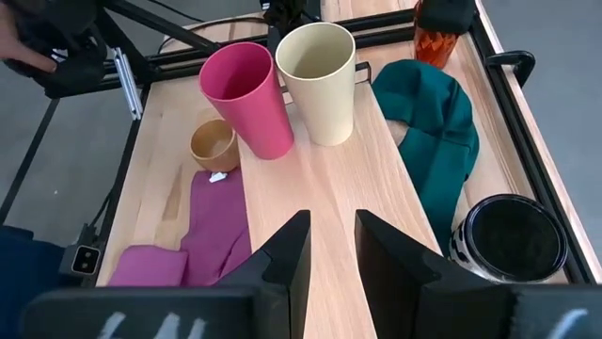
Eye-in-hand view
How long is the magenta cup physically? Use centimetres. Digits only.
13.2
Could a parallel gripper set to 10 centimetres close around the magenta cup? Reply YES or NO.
YES.
